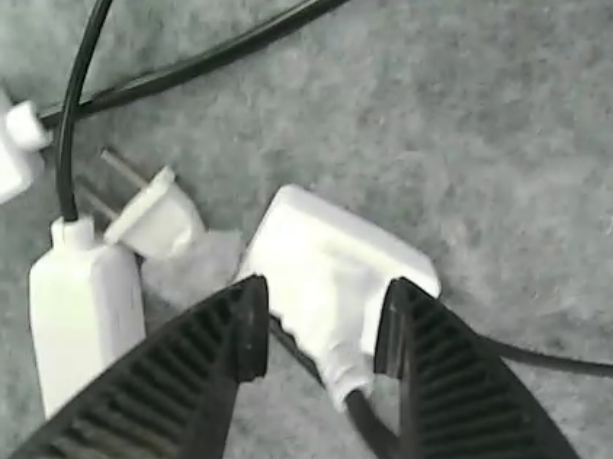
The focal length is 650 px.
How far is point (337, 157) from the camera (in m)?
0.18
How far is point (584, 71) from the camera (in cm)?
16.7
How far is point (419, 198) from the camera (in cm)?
18.0
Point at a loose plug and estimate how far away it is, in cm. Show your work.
Pixel: (151, 211)
Edge pixels: (103, 149), (171, 256)
Size in the image = √((171 − 103)² + (256 − 149)²) = 127 px
Real size ≈ 3.5 cm
Depth = focal length × real size ÷ size in the image = 650 × 3.5 ÷ 127 = 17.9 cm
